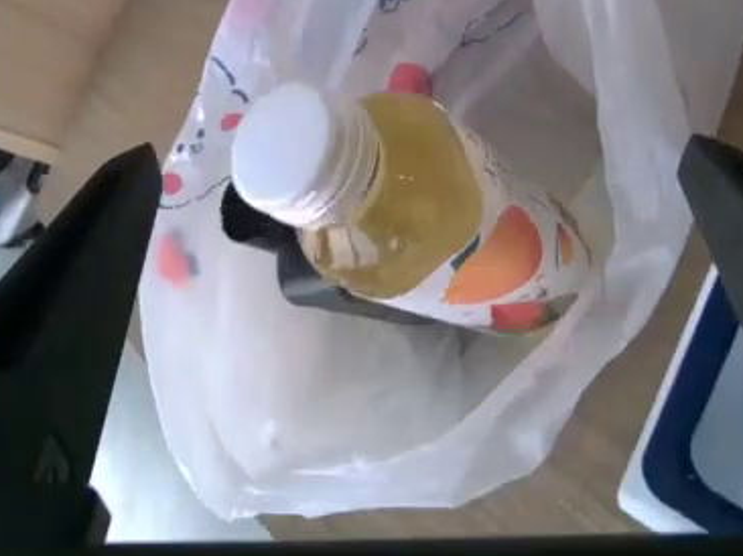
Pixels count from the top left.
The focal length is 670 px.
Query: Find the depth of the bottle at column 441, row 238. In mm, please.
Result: 213 millimeters
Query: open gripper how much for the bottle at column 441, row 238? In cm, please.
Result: 7 centimeters
